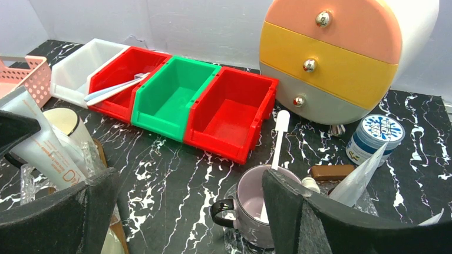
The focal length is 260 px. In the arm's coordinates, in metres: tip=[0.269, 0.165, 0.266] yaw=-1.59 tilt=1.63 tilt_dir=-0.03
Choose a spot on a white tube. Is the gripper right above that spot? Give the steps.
White tube: at (48, 148)
Going straight down, the gripper lands: below the image
Offset right in the image ≈ -0.153 m
Offset up in the image ≈ 0.087 m
Image right, in the arm's axes = (cos(yaw), sin(yaw)) = (cos(-1.59), sin(-1.59)) = (-0.019, -1.000)
Image up, in the arm's axes = (-sin(yaw), cos(yaw)) = (1.000, -0.019)
Move = offset right · image right + offset up · image up = -0.153 · (-0.019, -1.000) + 0.087 · (1.000, -0.019) = (0.090, 0.151) m
New position = tip + move = (0.269, 0.165) + (0.090, 0.151) = (0.359, 0.316) m
Length of the move = √(0.090² + 0.151²) = 0.176 m
Lined up (within 0.02 m)? 0.176 ≥ 0.02, so no
